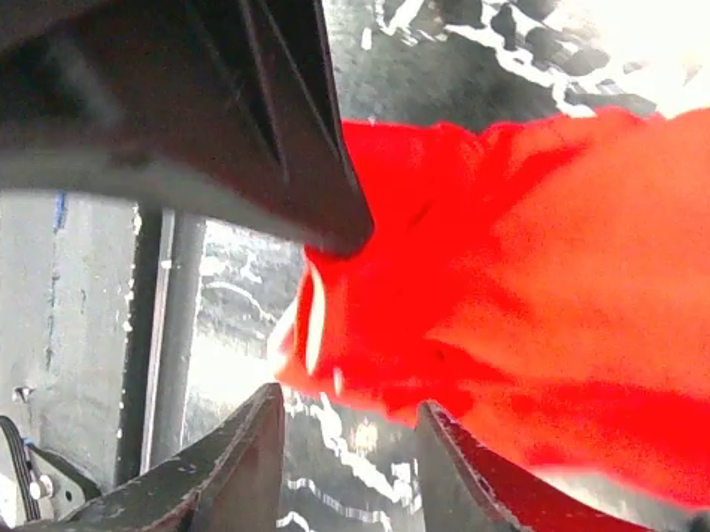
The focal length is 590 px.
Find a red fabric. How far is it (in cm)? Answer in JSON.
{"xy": [598, 286], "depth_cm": 15.2}
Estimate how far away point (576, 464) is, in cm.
16.5
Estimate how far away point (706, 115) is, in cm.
14.0
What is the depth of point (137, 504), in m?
0.082
